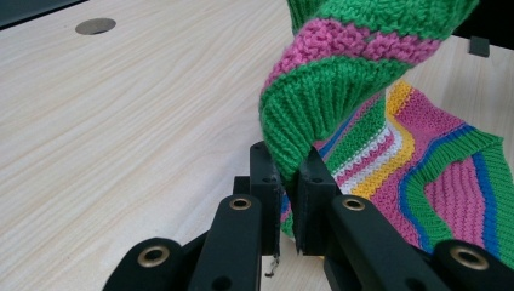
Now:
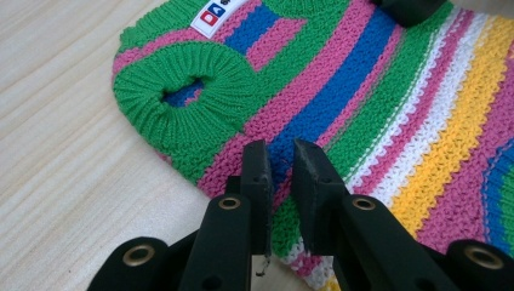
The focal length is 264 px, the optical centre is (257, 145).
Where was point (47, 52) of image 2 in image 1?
[63, 125]
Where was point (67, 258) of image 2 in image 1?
[60, 248]
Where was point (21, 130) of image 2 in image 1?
[38, 171]
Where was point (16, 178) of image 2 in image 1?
[30, 201]
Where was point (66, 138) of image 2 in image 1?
[69, 175]
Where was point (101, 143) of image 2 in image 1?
[93, 177]
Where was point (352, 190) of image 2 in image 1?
hidden
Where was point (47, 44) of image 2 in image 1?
[64, 120]
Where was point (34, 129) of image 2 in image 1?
[47, 170]
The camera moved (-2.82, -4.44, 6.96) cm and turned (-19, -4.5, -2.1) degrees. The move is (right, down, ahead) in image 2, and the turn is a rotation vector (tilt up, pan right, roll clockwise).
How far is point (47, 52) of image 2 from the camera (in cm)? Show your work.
Match in image 1: (63, 125)
Lens distortion: small
With the camera's turn undone = (63, 125) rotated by (19, 4.5, 2.1) degrees = (81, 28)
Disparity in x = 81 - 47 = 34 px
Pixels from centre = 81 - 257 = -176 px
Depth = (focal length × move right - pixels from centre × move ahead) / disparity = (264 × (-2.82) - (-176) × 6.96) / 34 = (-744.48 - (-1224.96)) / 34 = 480.48 / 34 = 14.1 cm
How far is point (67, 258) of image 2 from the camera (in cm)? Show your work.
Match in image 1: (60, 248)
Lens distortion: small
With the camera's turn undone = (60, 248) rotated by (19, 4.5, 2.1) degrees = (100, 147)
Disparity in y = 147 - 258 = -111 px
Pixels from centre = 147 - 145 = 2 px
Depth = (focal length × move down - pixels from centre × move ahead) / disparity = (264 × (-4.44) - 2 × 6.96) / (-111) = (-1172.16 - 13.92) / (-111) = -1186.08 / (-111) = 10.7 cm
